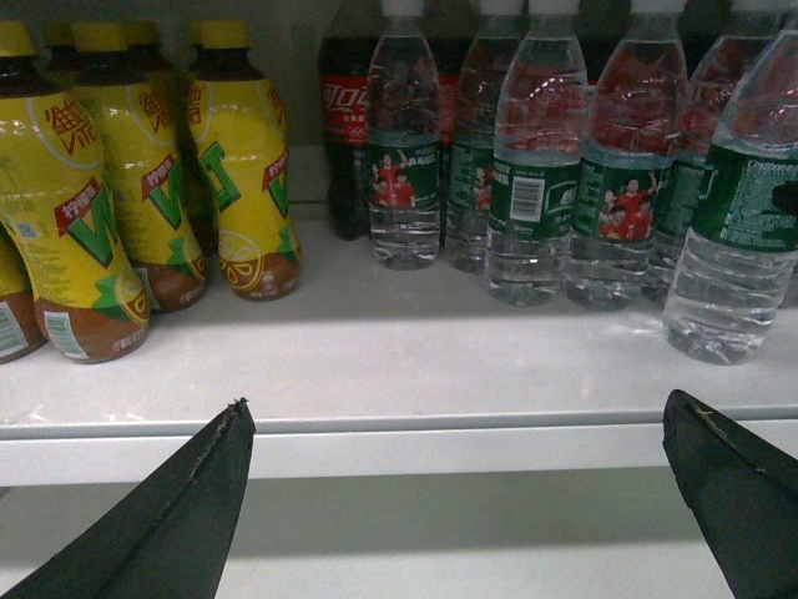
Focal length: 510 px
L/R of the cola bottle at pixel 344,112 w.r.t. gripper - Left.
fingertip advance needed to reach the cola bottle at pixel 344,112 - 41 cm.
